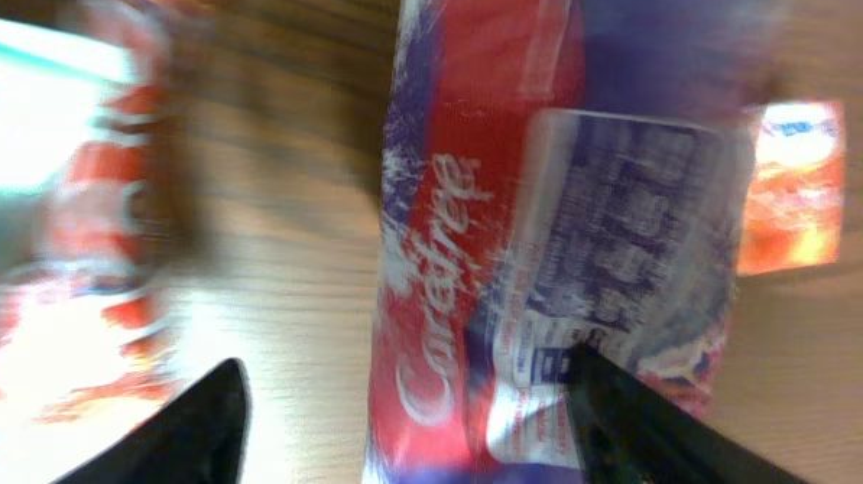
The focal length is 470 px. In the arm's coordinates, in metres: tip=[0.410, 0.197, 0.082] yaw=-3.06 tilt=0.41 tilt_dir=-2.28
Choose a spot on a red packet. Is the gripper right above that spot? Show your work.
Red packet: at (794, 211)
Spot straight below the gripper: (327, 278)
Offset right in the picture: about 0.205 m
Offset up in the picture: about 0.023 m
Picture right, in the arm's axes = (cos(yaw), sin(yaw)) = (cos(-3.06), sin(-3.06)) = (-0.997, -0.082)
Picture up, in the arm's axes = (-sin(yaw), cos(yaw)) = (0.082, -0.997)
Move = offset right * picture right + offset up * picture up = 0.205 * (-0.997, -0.082) + 0.023 * (0.082, -0.997) = (-0.202, -0.040) m
New position = tip + move = (0.410, 0.197) + (-0.202, -0.040) = (0.208, 0.157) m
Length of the move = sqrt((-0.202)^2 + (-0.040)^2) = 0.206 m
Lined up (within 0.02 m)? 0.206 >= 0.02, so no
